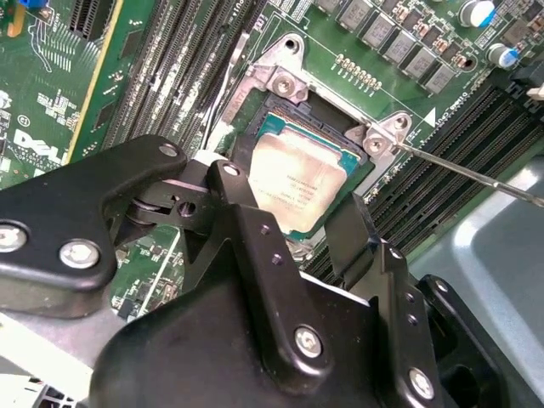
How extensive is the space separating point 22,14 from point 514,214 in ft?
0.707

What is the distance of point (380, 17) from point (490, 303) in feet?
0.405

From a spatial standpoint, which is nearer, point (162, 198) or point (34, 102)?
point (162, 198)

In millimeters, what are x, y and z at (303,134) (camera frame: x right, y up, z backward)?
(14, 28, -140)

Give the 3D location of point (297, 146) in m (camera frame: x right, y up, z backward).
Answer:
(0.011, 0.023, -0.141)

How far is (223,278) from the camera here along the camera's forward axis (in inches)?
3.02

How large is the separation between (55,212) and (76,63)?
0.311ft

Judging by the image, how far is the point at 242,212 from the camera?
87mm

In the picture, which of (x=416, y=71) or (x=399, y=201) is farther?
(x=399, y=201)

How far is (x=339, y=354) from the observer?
72mm

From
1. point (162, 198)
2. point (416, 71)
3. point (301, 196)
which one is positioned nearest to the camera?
point (162, 198)

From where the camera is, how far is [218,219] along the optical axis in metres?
0.097

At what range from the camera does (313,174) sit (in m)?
0.146

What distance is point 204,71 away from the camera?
0.132 meters

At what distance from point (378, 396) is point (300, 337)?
23mm

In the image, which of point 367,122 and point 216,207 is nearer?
point 216,207

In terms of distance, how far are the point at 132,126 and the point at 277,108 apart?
62mm

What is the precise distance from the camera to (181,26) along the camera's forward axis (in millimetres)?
122

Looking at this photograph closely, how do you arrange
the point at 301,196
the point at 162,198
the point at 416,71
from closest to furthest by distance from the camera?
the point at 162,198, the point at 416,71, the point at 301,196

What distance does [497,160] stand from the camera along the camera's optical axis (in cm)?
14.9

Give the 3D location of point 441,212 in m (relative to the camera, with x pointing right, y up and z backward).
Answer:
(0.085, -0.005, -0.166)

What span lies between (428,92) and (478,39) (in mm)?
24

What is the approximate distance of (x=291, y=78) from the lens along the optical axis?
0.129 m
